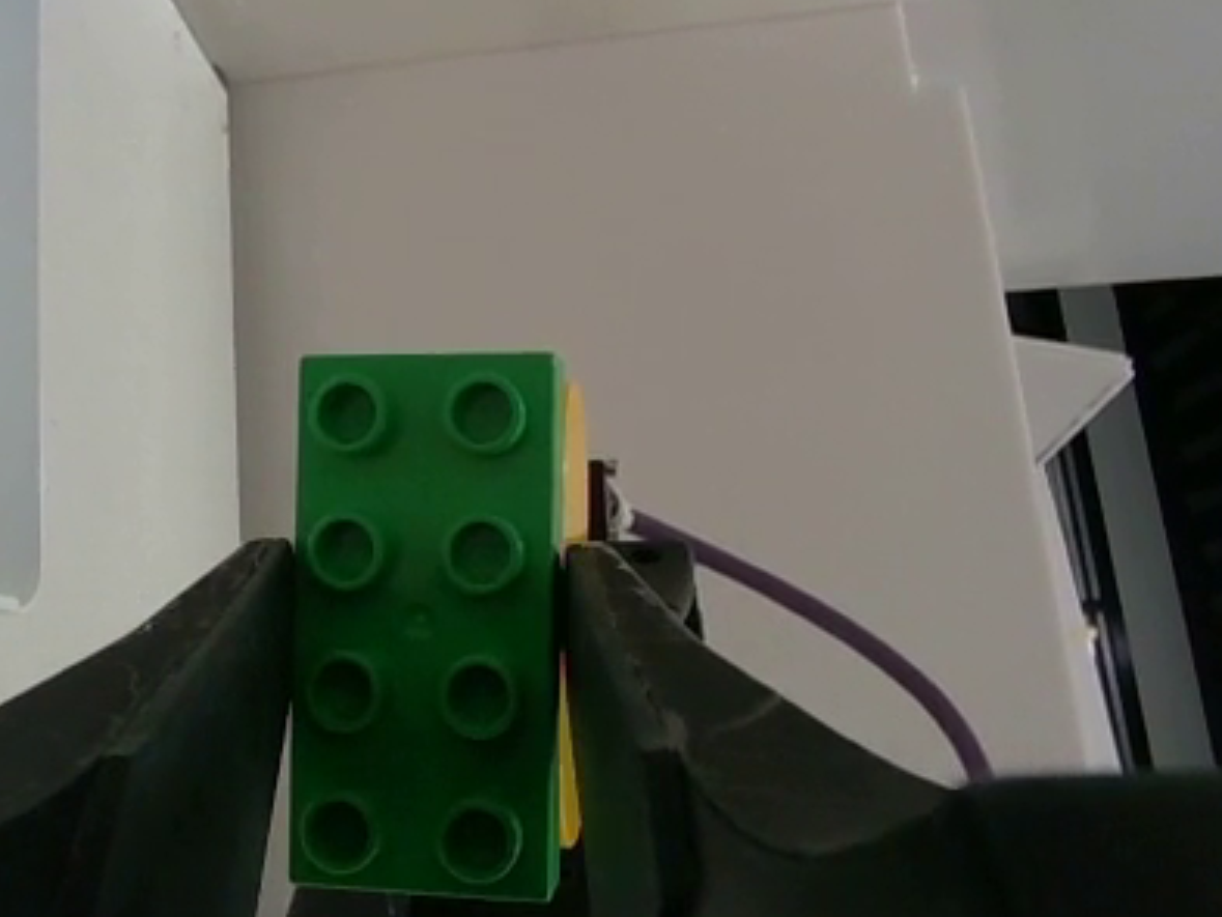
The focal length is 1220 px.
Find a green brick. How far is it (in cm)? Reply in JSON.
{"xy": [427, 688], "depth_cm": 13.7}
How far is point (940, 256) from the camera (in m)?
0.848
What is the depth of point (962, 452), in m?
0.816
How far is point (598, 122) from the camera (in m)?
0.895
